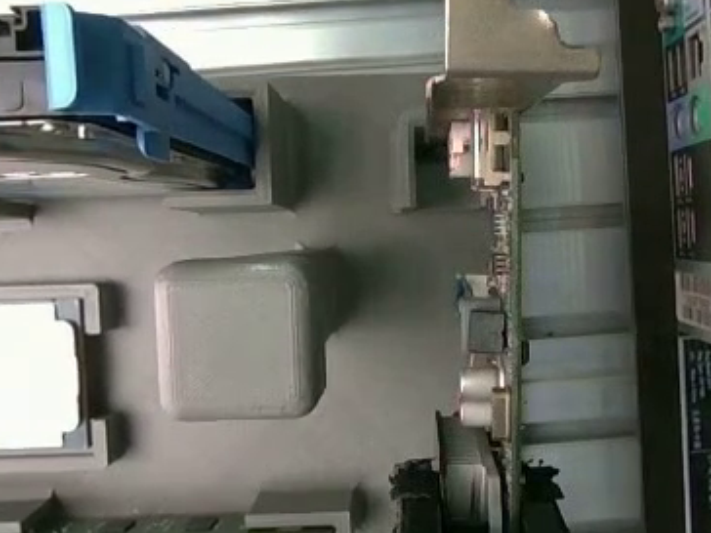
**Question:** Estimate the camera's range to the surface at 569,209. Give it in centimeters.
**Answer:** The surface at 569,209 sits 27.6 cm from the camera.

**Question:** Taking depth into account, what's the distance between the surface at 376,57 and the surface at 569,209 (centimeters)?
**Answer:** The estimated distance from the surface at 569,209 to the surface at 376,57 is 9.0 cm.

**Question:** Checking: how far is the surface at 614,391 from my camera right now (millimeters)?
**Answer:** The distance from the camera to the surface at 614,391 is 278 mm.

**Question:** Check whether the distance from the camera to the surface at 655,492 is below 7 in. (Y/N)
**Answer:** N

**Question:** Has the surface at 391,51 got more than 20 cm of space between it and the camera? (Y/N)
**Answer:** Y

